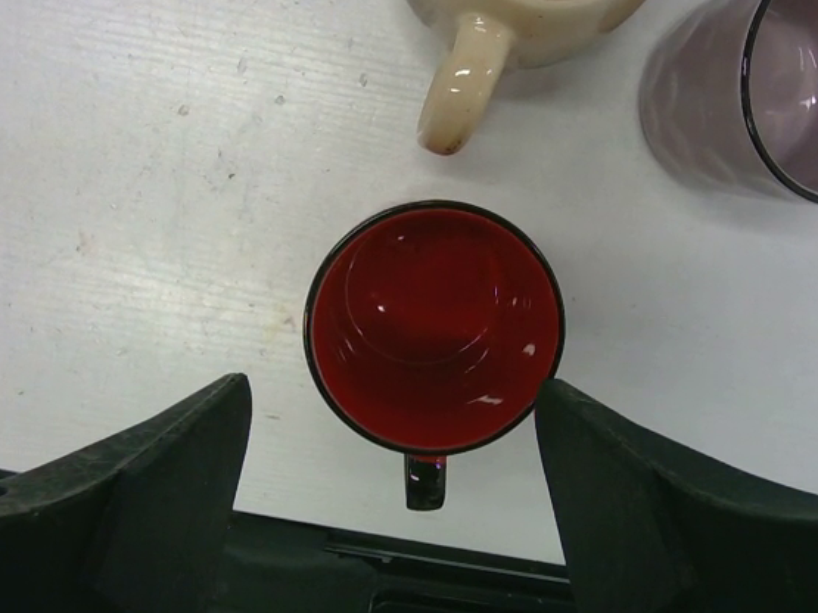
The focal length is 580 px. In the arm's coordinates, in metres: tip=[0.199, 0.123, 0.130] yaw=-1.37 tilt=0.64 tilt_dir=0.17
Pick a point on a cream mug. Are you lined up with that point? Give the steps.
Cream mug: at (516, 13)
Spot straight below the gripper: (391, 293)
Offset right in the picture ≈ 0.037 m
Offset up in the picture ≈ 0.101 m
Picture right, in the arm's axes = (cos(yaw), sin(yaw)) = (cos(-1.37), sin(-1.37)) = (0.199, -0.980)
Picture up, in the arm's axes = (-sin(yaw), cos(yaw)) = (0.980, 0.199)
Move = offset right × picture right + offset up × picture up = 0.037 × (0.199, -0.980) + 0.101 × (0.980, 0.199) = (0.106, -0.016) m
Target = tip + move = (0.199, 0.123) + (0.106, -0.016) = (0.305, 0.107) m
Length of the move = √(0.106² + (-0.016)²) = 0.107 m
Lined up (within 0.02 m)? 0.107 ≥ 0.02, so no
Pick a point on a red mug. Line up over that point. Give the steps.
Red mug: at (434, 307)
Spot straight below the gripper: (391, 293)
Offset right in the picture ≈ 0.020 m
Offset up in the picture ≈ -0.007 m
Picture right, in the arm's axes = (cos(yaw), sin(yaw)) = (cos(-1.37), sin(-1.37)) = (0.199, -0.980)
Picture up, in the arm's axes = (-sin(yaw), cos(yaw)) = (0.980, 0.199)
Move = offset right × picture right + offset up × picture up = 0.020 × (0.199, -0.980) + (-0.007) × (0.980, 0.199) = (-0.003, -0.021) m
Target = tip + move = (0.199, 0.123) + (-0.003, -0.021) = (0.196, 0.102) m
Length of the move = √((-0.003)² + (-0.021)²) = 0.021 m
Lined up already (within 0.02 m)? 0.021 ≥ 0.02, so no
